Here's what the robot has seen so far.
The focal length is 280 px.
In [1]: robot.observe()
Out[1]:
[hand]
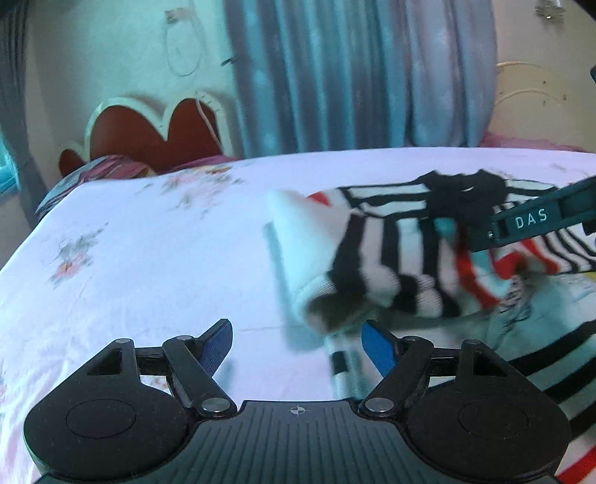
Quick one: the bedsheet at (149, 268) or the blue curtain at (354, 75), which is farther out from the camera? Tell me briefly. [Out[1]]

It would be the blue curtain.

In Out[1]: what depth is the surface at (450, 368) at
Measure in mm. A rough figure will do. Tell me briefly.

I'd say 81 mm.

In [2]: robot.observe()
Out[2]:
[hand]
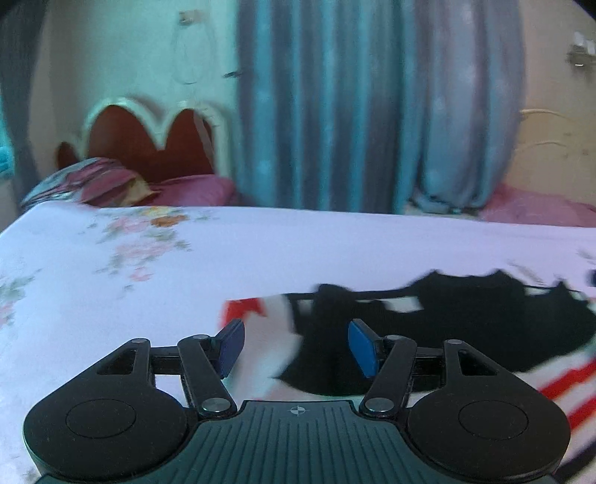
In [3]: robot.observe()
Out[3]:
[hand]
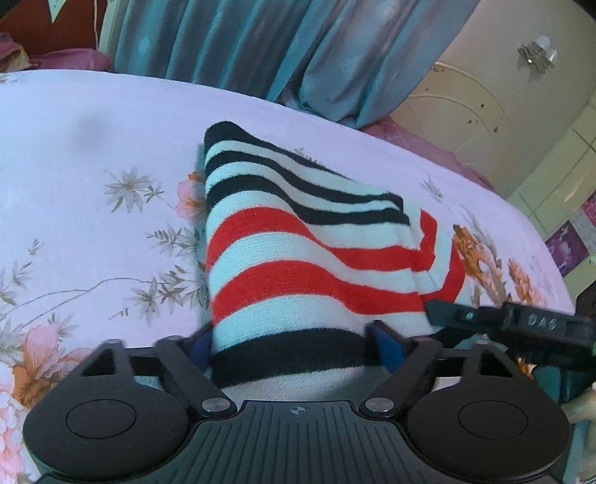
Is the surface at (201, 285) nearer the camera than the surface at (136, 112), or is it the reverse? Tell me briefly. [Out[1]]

Closer: the surface at (201, 285)

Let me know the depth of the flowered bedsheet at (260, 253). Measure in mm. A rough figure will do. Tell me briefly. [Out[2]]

Around 324 mm.

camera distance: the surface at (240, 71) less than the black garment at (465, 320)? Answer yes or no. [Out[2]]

No.

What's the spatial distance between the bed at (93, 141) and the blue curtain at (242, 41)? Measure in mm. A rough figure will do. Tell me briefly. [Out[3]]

It comes to 1131 mm.

